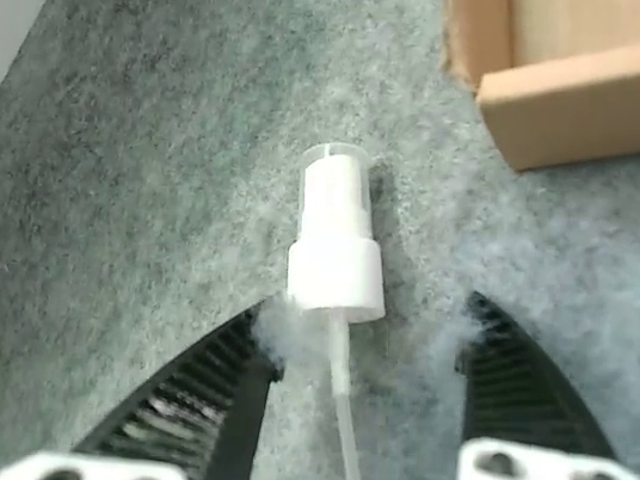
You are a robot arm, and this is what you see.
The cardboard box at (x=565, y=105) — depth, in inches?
It's roughly 3.4 in from the lens.
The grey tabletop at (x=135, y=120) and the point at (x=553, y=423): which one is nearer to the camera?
the point at (x=553, y=423)
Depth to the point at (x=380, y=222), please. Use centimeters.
The depth is 12.6 cm.
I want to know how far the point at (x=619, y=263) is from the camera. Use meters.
Depth: 0.102 m.
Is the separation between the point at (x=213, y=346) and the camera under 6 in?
Yes
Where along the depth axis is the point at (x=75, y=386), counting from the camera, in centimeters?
The depth is 16.2 cm.
